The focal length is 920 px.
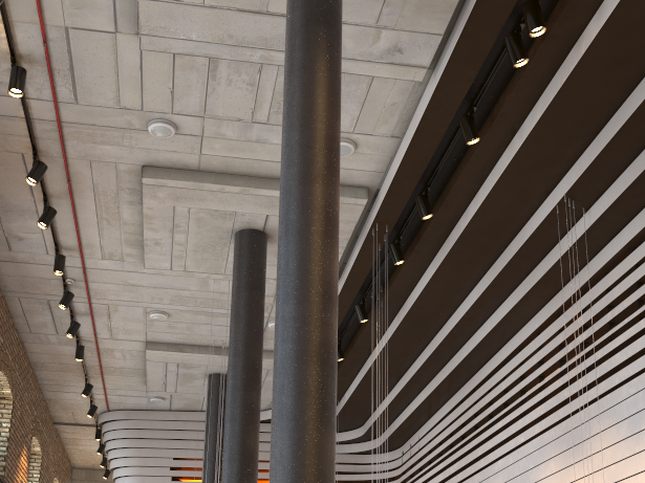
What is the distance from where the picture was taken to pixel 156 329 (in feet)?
45.2

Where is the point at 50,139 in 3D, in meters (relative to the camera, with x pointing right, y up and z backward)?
(-2.63, 0.97, -9.12)

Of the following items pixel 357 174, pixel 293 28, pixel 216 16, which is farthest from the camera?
pixel 357 174

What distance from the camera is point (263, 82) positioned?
8265 mm

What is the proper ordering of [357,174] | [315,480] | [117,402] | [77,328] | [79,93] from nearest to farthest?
[315,480]
[79,93]
[357,174]
[77,328]
[117,402]

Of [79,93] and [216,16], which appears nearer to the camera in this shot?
[216,16]

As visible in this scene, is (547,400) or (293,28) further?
(547,400)

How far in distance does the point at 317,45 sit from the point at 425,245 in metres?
4.82

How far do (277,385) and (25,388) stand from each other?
10910 mm

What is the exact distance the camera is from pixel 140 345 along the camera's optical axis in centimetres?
1442

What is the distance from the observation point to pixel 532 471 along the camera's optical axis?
10.4m

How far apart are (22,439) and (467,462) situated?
24.1ft

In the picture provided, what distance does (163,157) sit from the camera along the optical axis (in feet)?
30.8

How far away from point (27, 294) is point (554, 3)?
8268mm

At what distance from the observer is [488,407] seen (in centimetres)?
1247

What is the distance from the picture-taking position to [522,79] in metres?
7.86

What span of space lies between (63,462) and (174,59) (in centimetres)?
1532

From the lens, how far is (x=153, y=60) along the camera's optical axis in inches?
315

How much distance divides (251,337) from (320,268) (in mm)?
4560

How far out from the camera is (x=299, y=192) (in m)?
5.70

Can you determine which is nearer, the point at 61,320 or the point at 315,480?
the point at 315,480

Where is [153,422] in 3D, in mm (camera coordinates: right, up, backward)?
(-3307, -3530, -17727)

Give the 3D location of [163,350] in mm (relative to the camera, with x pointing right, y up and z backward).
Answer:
(-2482, -1688, -14249)
